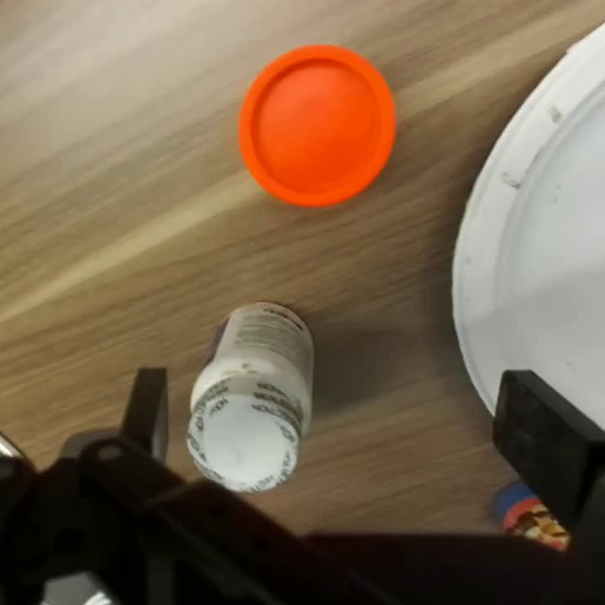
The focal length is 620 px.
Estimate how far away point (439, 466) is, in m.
0.30
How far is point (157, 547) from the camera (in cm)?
9.3
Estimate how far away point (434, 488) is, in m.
0.30
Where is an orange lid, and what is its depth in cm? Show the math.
Position in the image: (318, 110)
Endpoints: (317, 45), (317, 206)
Size in the image = 206 − 45 = 161 px
Physical size ≈ 5.0 cm
Depth = focal length × physical size / size in the image = 620 × 5.0 / 161 = 19.3 cm
